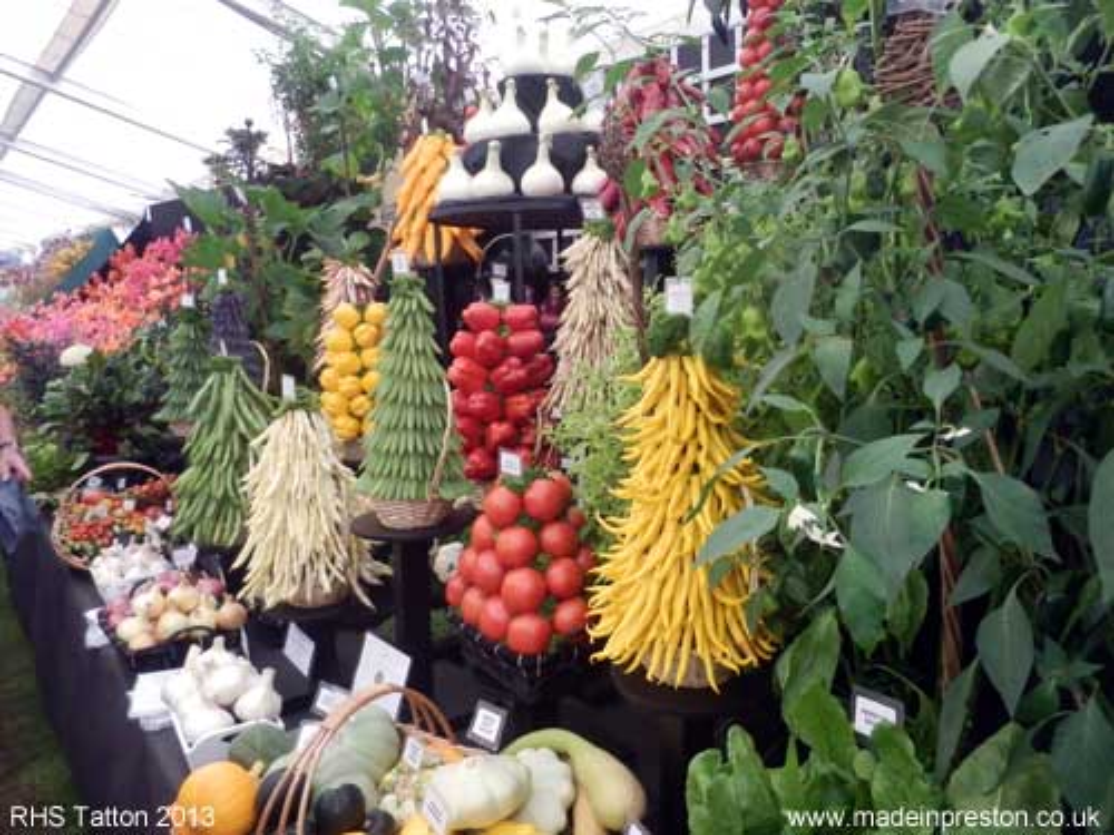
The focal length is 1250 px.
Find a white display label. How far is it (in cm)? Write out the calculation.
Pixel: (382, 671)
Edges: (370, 633), (395, 715)
Apparent size = sqrt((395 - 370)^2 + (715 - 633)^2) = 86 px
Real size ≈ 15.2 cm
Depth = focal length * real size / apparent size = 1250 * 15.2 / 86 = 220.9 cm
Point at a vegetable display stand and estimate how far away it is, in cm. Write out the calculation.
Pixel: (413, 584)
Edges: (413, 531), (417, 689)
Apparent size = sqrt((417 - 413)^2 + (689 - 531)^2) = 158 px
Real size ≈ 29.9 cm
Depth = focal length * real size / apparent size = 1250 * 29.9 / 158 = 236.6 cm
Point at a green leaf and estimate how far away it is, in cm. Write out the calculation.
Pixel: (1008, 649)
Edges: (1010, 591), (1010, 713)
Apparent size = 713 - 591 = 122 px
Real size ≈ 13.0 cm
Depth = focal length * real size / apparent size = 1250 * 13.0 / 122 = 133.2 cm
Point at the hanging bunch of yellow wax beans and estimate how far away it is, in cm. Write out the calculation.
Pixel: (669, 542)
Edges: (676, 684), (682, 357)
Apparent size = sqrt((682 - 676)^2 + (684 - 357)^2) = 327 px
Real size ≈ 45.2 cm
Depth = focal length * real size / apparent size = 1250 * 45.2 / 327 = 172.8 cm
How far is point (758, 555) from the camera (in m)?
1.690
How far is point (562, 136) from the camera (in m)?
2.468
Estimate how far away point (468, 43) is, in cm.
300.7
